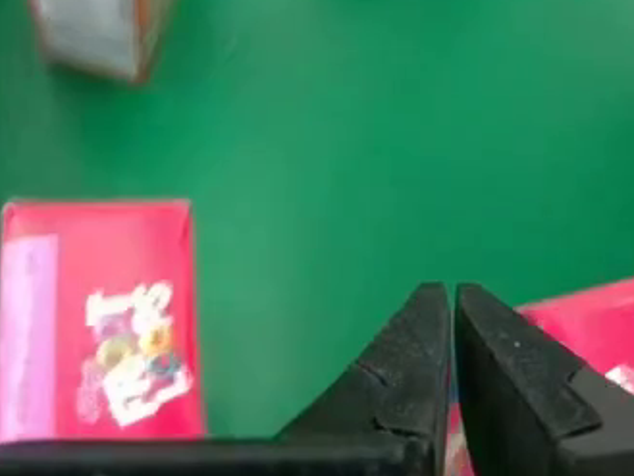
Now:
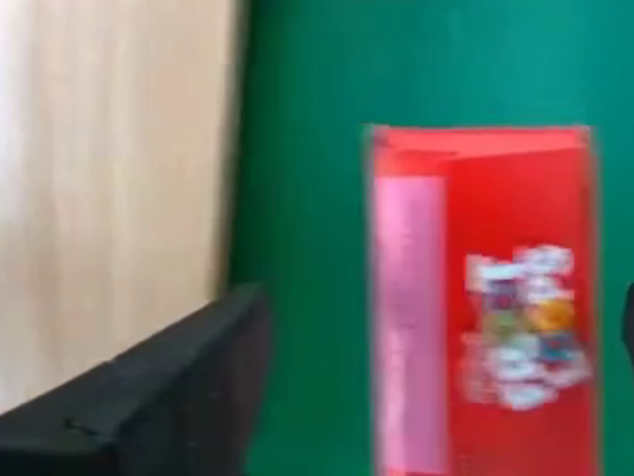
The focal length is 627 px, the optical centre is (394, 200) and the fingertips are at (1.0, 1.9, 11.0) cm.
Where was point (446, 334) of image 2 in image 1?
[63, 364]
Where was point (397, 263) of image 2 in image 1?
[20, 306]
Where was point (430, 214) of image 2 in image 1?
[52, 265]
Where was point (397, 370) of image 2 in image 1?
[16, 402]
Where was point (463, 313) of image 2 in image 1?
[83, 345]
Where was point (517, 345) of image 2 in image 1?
[126, 367]
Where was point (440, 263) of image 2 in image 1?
[59, 304]
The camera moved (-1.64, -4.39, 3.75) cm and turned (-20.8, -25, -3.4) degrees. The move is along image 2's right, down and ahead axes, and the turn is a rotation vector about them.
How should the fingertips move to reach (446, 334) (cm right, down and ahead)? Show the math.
Match in image 1: (63, 364)
Lens distortion: small
With the camera's turn undone = (63, 364) rotated by (20.8, 25, 3.4) degrees = (367, 114)
Disparity in y = 114 - 334 = -220 px
Pixels from centre = 114 - 200 = -86 px
Depth = (focal length × move down - pixels from centre × move ahead) / disparity = (627 × (-4.39) - (-86) × 3.75) / (-220) = (-2752.53 - (-322.5)) / (-220) = -2430.03 / (-220) = 11.0 cm
Right of the camera = (x - centre x) × depth / focal length = (446 - 394) × 11.0 / 627 = 0.9 cm
Down from the camera = (y - centre y) × depth / focal length = (334 - 200) × 11.0 / 627 = 2.4 cm
Offset = (right, down, depth) - fingertips = (0.9, 2.4, 11.0) - (1.0, 1.9, 11.0) = (-0.1, 0.5, 0.0) cm
Between the fingers? yes
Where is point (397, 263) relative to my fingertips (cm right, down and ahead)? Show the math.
Match in image 1: (20, 306)
Lens distortion: small
With the camera's turn undone = (20, 306) rotated by (20.8, 25, 3.4) degrees = (332, 62)
Disparity in y = 62 - 263 = -201 px
Pixels from centre = 62 - 200 = -138 px
Depth = (focal length × move down - pixels from centre × move ahead) / disparity = (627 × (-4.39) - (-138) × 3.75) / (-201) = (-2752.53 - (-517.5)) / (-201) = -2235.03 / (-201) = 11.1 cm
Right of the camera = (x - centre x) × depth / focal length = (397 - 394) × 11.1 / 627 = 0.1 cm
Down from the camera = (y - centre y) × depth / focal length = (263 - 200) × 11.1 / 627 = 1.1 cm
Offset = (right, down, depth) - fingertips = (0.1, 1.1, 11.1) - (1.0, 1.9, 11.0) = (-0.9, -0.8, 0.1) cm
Between the fingers? yes
